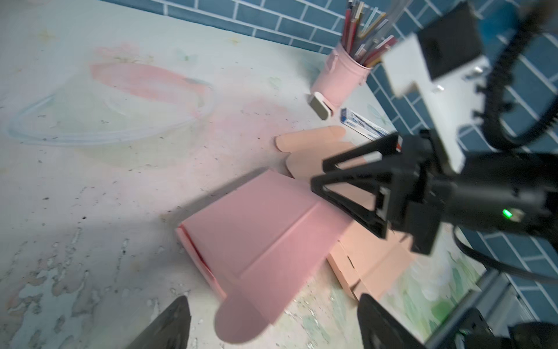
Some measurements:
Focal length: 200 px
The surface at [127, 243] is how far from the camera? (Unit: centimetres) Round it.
about 23 cm

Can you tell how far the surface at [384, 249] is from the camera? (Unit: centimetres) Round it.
about 38 cm

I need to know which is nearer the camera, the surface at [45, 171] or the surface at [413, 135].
the surface at [413, 135]

